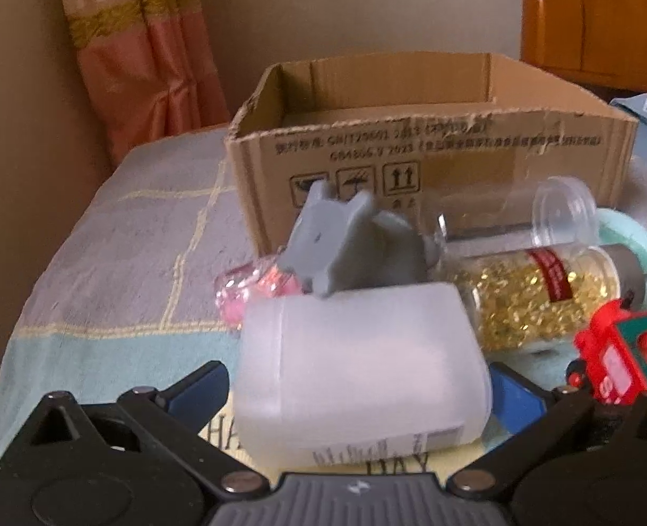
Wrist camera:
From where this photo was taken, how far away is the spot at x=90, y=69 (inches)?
20.4 inches from the camera.
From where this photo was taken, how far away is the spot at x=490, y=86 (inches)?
15.6 inches from the camera.
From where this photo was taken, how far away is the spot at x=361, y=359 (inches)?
4.9 inches from the camera.
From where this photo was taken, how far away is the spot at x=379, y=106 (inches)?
16.1 inches from the camera.
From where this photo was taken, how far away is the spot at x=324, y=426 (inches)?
4.5 inches from the camera.
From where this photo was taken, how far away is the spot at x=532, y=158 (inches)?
7.7 inches from the camera.
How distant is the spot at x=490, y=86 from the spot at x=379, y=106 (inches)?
Just about 5.3 inches.
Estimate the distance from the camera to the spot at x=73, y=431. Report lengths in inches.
Around 2.7 inches.
